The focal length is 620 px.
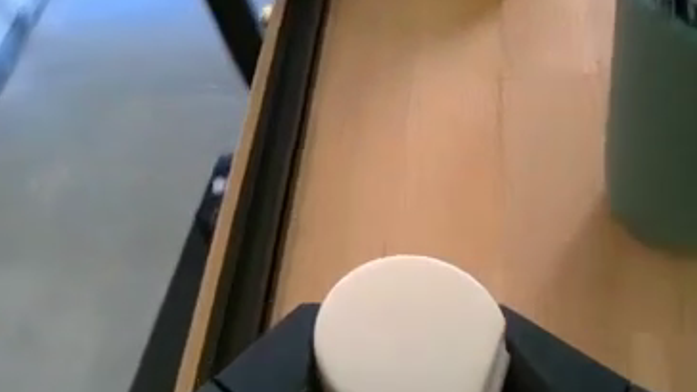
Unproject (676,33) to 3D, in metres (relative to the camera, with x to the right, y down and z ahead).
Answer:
(0.084, -0.042, 0.161)

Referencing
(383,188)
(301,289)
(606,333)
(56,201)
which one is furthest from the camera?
(56,201)

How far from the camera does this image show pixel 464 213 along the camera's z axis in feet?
0.925

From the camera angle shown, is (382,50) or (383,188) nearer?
(383,188)

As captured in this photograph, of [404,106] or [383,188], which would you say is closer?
[383,188]

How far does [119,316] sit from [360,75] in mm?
1108

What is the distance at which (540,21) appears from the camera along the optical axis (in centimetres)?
33.8

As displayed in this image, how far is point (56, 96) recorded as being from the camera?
171.2 centimetres

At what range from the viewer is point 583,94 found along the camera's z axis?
306 millimetres

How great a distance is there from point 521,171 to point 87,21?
1.883 metres

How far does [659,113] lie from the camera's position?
0.617 ft

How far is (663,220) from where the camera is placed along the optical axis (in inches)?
9.29

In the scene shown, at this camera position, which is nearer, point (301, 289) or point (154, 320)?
point (301, 289)

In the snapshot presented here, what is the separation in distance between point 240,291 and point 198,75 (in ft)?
4.868

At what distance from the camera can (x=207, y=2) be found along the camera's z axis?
39.2 cm

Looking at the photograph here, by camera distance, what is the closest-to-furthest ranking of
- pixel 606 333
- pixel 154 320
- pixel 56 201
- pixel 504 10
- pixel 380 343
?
1. pixel 380 343
2. pixel 606 333
3. pixel 504 10
4. pixel 154 320
5. pixel 56 201

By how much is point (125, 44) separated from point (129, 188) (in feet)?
1.739

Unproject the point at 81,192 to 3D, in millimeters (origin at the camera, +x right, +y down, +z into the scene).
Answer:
(-650, -9, 1497)

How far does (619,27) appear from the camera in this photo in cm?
18.9

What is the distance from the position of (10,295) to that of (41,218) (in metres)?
0.202

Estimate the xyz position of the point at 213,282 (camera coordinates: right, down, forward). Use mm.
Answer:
(-59, 38, 270)

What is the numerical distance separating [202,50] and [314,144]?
4.892 ft

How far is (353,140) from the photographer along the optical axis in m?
0.316
